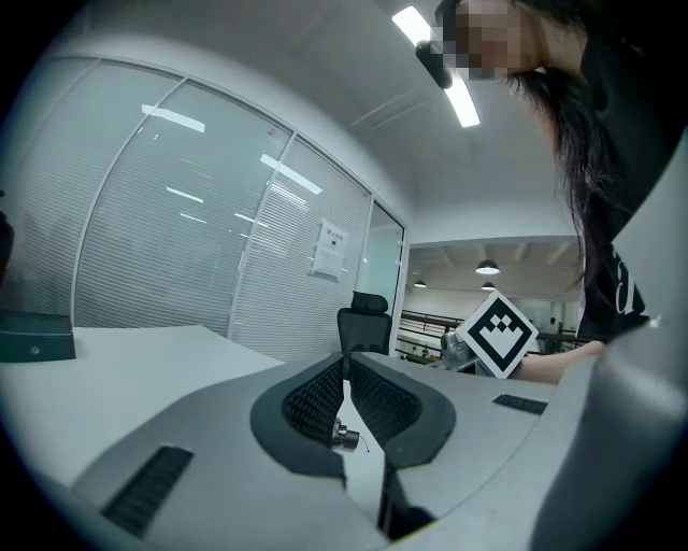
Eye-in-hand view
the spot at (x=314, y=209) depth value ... 1.28 meters
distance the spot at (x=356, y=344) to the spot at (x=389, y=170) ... 2.26 meters
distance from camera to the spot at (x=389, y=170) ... 2.04 meters
